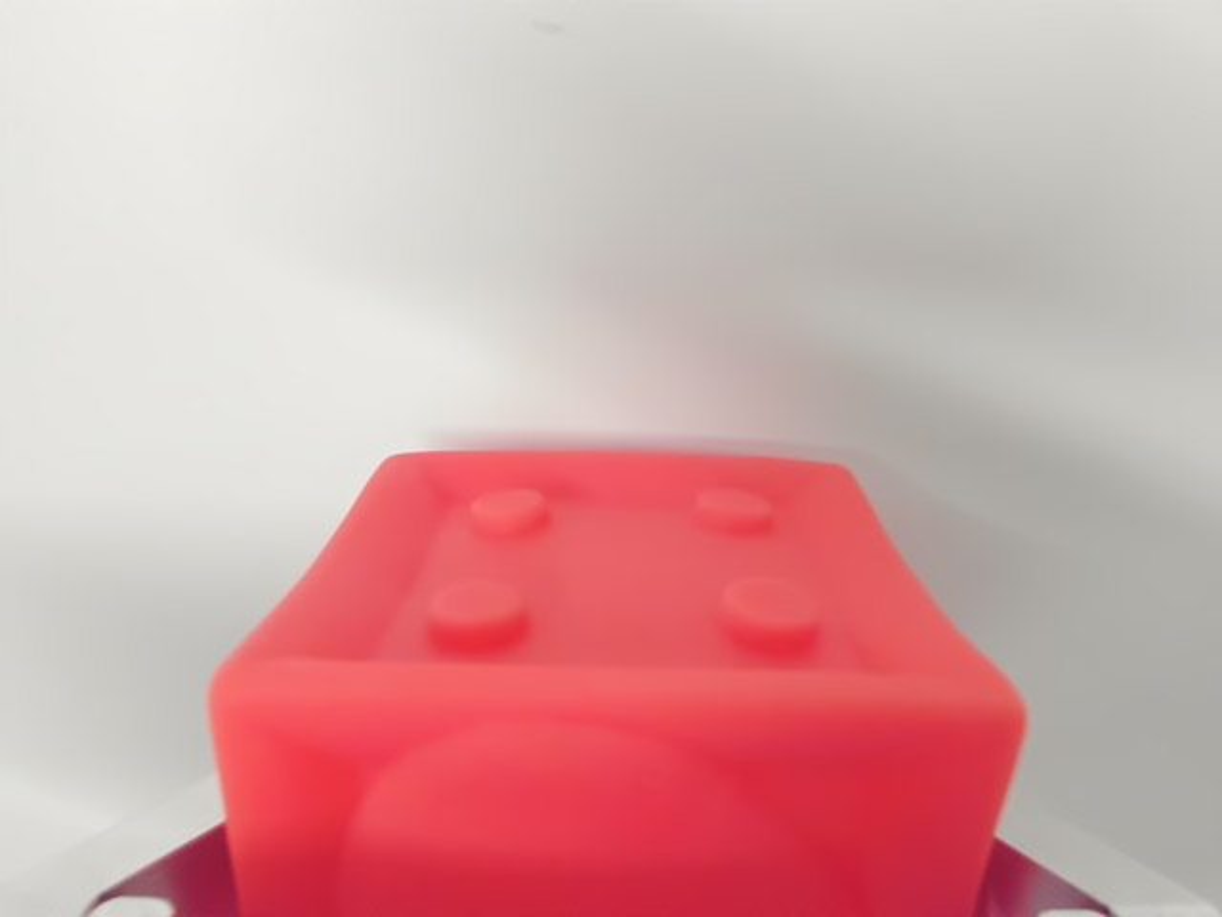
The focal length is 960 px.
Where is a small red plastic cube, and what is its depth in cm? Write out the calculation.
Position in the image: (562, 682)
Endpoints: (214, 684), (1009, 684)
Apparent size = 1009 - 214 = 795 px
Physical size ≈ 5.6 cm
Distance = focal length · physical size / apparent size = 960 · 5.6 / 795 = 6.8 cm
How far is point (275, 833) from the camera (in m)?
0.07
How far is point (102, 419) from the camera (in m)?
0.12
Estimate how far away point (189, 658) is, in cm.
13.1
